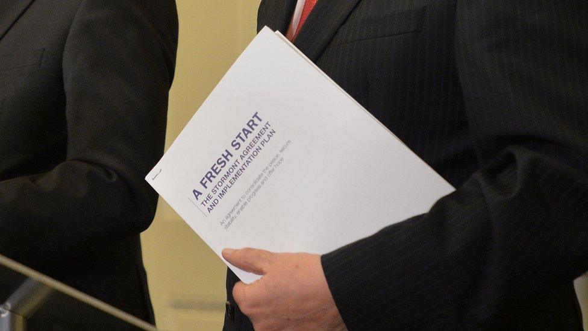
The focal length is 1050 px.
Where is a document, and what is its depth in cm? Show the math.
Pixel: (288, 162)
Edge pixels: (172, 145), (452, 189)
Apparent size = √((452 - 172)² + (189 - 145)²) = 283 px
Physical size ≈ 30.3 cm
Depth = focal length · physical size / apparent size = 1050 · 30.3 / 283 = 112.4 cm
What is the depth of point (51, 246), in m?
1.48
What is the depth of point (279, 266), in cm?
108.2
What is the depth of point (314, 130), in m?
1.12
